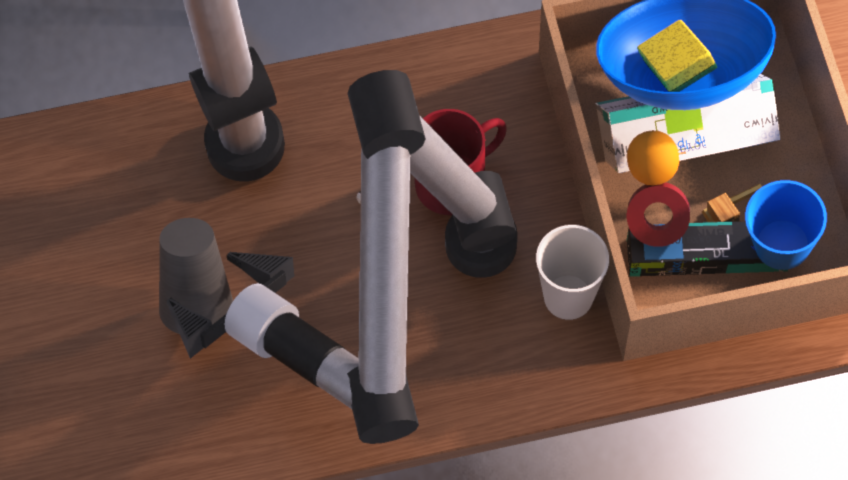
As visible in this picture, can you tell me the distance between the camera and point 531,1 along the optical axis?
10.726ft

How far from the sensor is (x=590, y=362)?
7.541 feet

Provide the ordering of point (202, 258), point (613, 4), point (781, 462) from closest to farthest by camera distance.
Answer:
point (202, 258) → point (613, 4) → point (781, 462)

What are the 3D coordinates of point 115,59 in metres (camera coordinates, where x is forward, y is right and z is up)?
(3.243, -0.482, 0.282)

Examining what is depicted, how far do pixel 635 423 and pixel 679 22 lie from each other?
32.31 inches

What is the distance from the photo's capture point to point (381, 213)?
2.026 meters

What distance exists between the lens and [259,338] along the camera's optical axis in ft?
7.124

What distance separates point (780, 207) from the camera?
7.503 ft

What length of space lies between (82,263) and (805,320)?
2.679 feet

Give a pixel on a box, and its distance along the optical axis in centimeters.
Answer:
[698, 252], 230.3 centimeters

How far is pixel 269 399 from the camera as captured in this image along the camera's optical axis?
2.289 metres

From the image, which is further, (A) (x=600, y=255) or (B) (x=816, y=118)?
(B) (x=816, y=118)

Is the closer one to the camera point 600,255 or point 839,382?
point 600,255

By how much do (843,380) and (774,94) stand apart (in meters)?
0.714

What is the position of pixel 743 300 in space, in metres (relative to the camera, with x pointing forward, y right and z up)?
(2.206, 0.340, -0.064)

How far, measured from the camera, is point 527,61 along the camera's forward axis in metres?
2.454

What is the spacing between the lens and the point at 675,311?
2.192m

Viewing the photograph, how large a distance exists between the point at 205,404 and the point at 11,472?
0.222m
